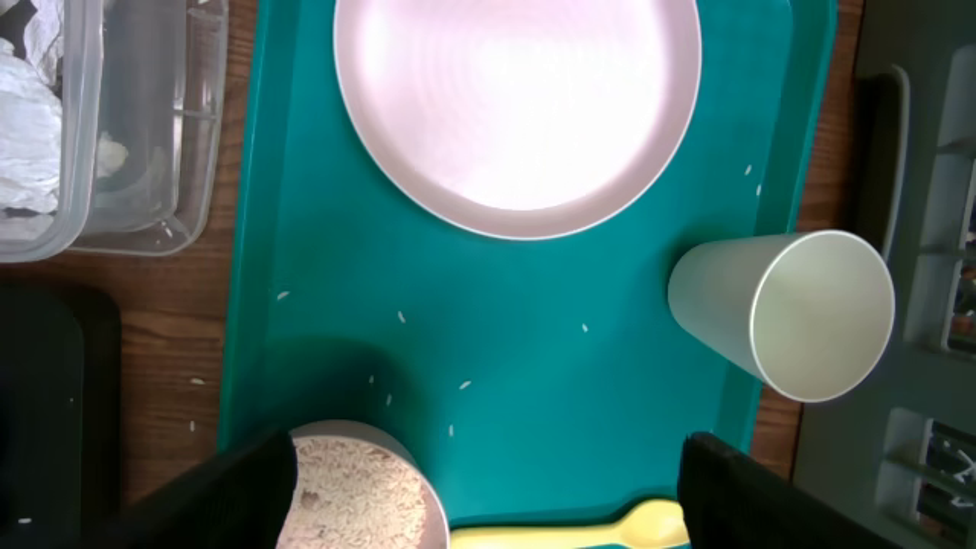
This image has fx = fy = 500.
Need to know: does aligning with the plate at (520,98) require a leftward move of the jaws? No.
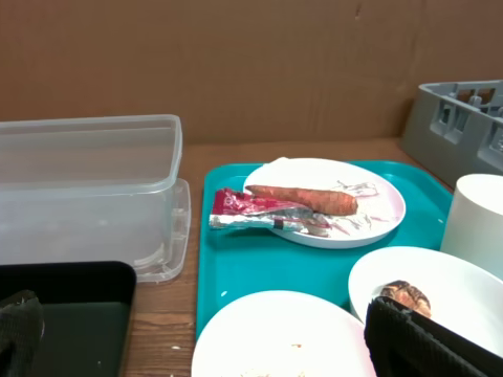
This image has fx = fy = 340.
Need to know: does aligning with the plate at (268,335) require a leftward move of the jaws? No.
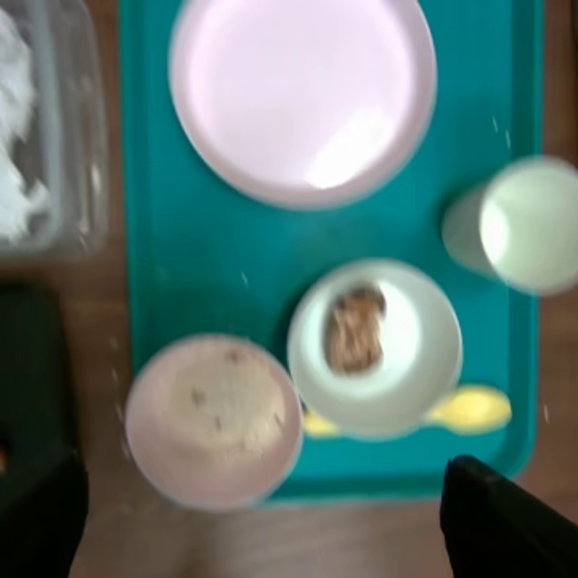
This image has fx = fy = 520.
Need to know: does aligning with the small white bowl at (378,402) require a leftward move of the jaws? No.
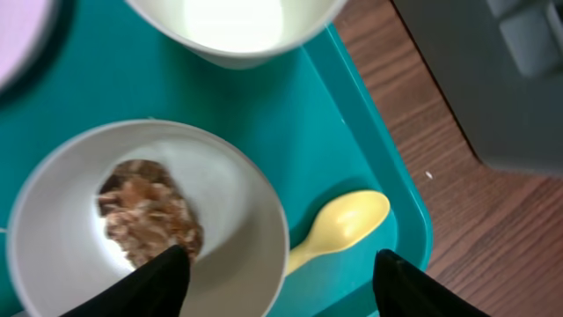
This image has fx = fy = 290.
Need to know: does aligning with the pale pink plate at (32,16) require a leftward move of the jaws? Yes.
